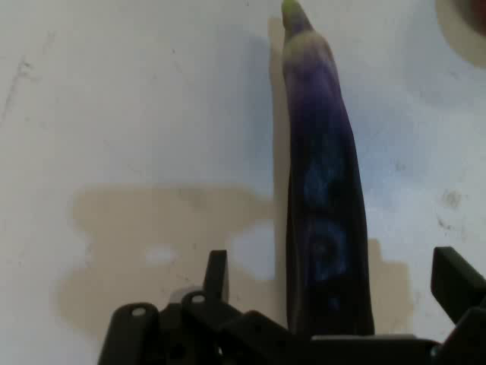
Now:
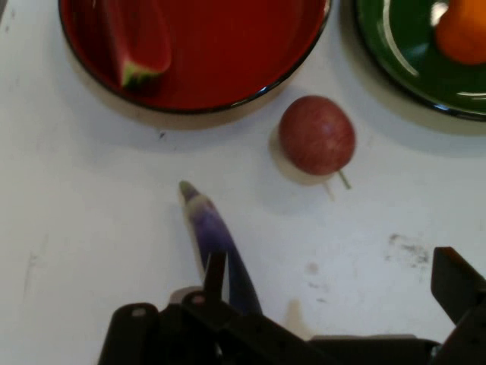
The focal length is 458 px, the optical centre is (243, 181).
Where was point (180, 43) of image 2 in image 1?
out of view
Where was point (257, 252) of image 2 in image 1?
[372, 151]
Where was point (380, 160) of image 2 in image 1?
out of view
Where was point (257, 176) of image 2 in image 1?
[406, 31]
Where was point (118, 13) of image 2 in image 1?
out of view
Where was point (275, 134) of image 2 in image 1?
out of view
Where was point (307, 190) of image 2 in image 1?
[479, 75]
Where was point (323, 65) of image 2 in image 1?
out of view
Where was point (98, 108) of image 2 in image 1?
out of view
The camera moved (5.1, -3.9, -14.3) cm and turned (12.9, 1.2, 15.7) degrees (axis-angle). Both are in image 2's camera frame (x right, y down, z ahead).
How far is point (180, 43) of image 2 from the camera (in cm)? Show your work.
Match in image 1: out of view, so can't triangulate
Depth by eye ≈ 43.7 cm
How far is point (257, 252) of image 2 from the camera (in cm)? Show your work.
Match in image 1: (372, 151)
Lens distortion: small
Without the rotation = (372, 151) rotated by (-12.9, -1.2, -15.7) degrees = (363, 221)
Shift in x = 363 − 257 = 106 px
Pixels from centre = 363 − 243 = 120 px
Depth = (focal length × move right − pixels from centre × move ahead) ÷ shift = (458 × 5.1 − 120 × (-14.3)) ÷ 106 = (2335.8 − (-1716)) ÷ 106 = 4051.8 ÷ 106 = 38.2 cm
